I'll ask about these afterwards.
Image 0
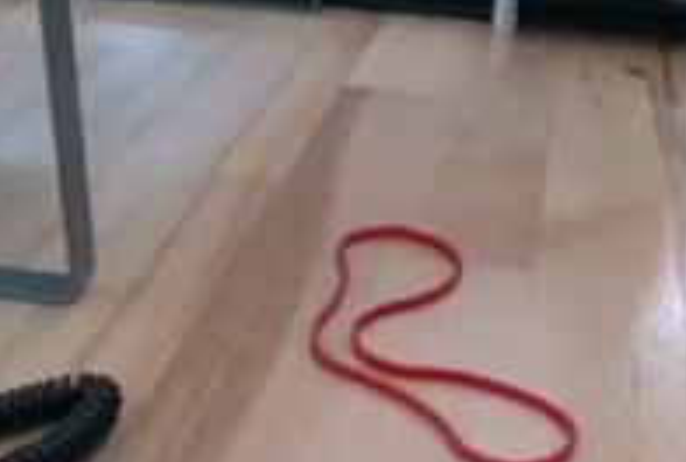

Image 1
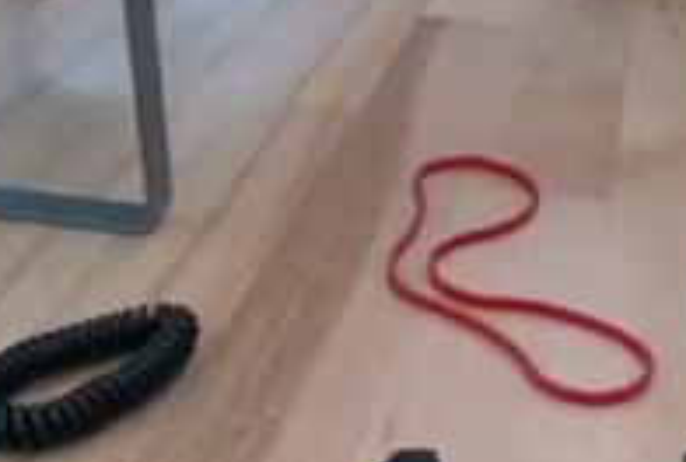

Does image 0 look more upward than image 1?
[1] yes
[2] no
1
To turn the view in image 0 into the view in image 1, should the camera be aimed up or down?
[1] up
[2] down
2
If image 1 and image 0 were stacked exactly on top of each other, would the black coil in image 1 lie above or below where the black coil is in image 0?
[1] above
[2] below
1
